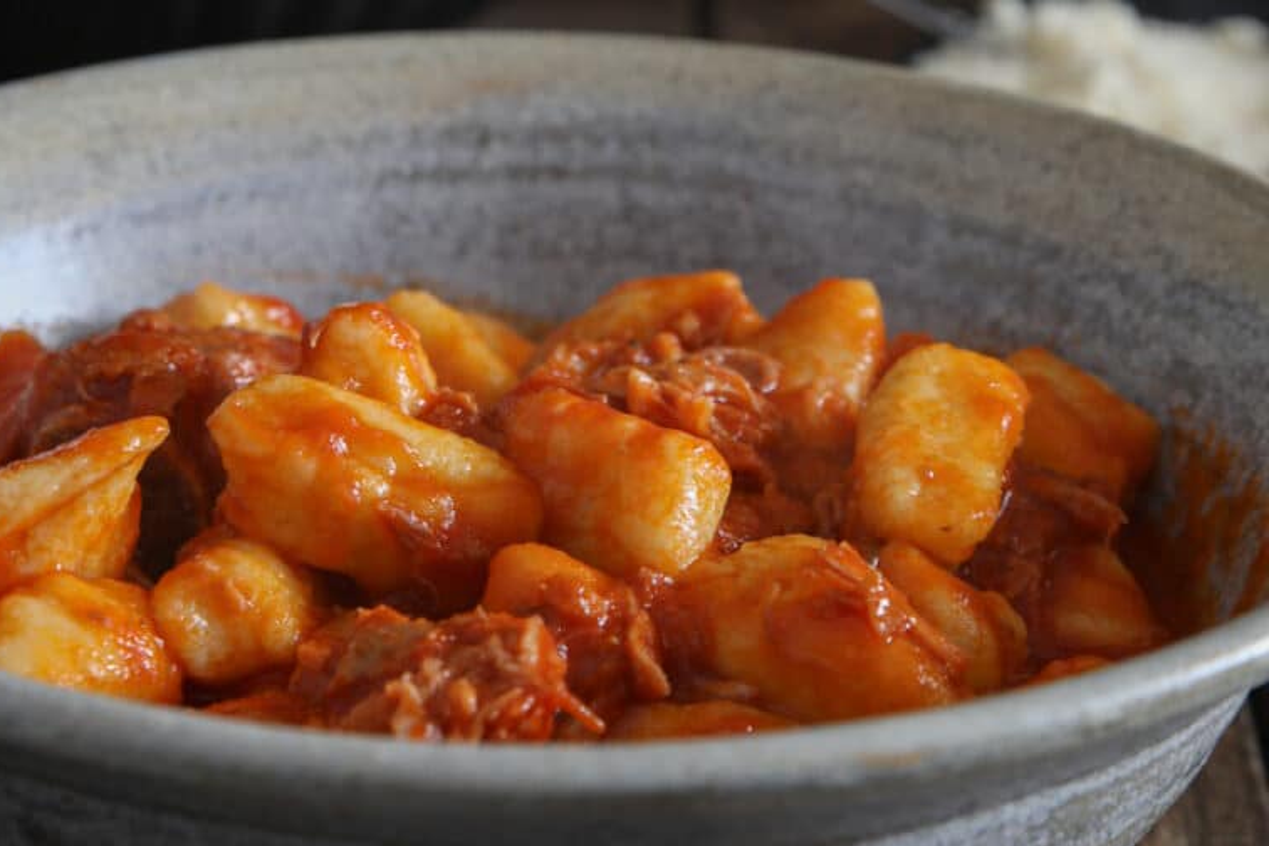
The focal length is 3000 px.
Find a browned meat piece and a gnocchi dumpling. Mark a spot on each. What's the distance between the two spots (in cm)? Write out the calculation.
Browned meat piece: at (438, 675), depth ≈ 31.1 cm
Gnocchi dumpling: at (368, 489), depth ≈ 33.3 cm
Difference in the image plane ≈ 2.1 cm
Depth difference = 33.3 - 31.1 = 2.2 cm
Straight-line distance = √(difference in the image plane² + depth difference²) = √(2.1² + 2.2²) = 3.0 cm
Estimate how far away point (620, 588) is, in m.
0.330
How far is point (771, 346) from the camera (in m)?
0.374
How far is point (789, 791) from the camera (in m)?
0.266
